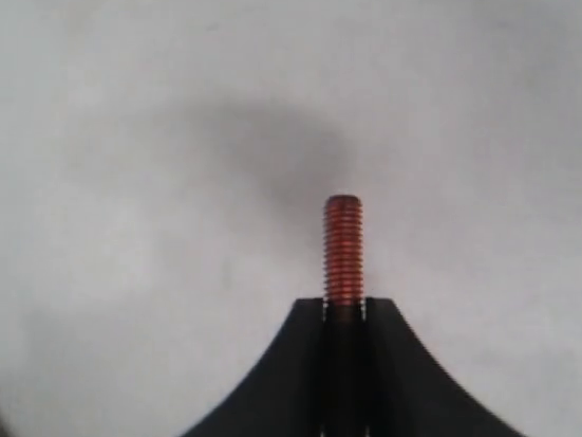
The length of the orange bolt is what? 2.3cm
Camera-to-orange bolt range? 10.8cm
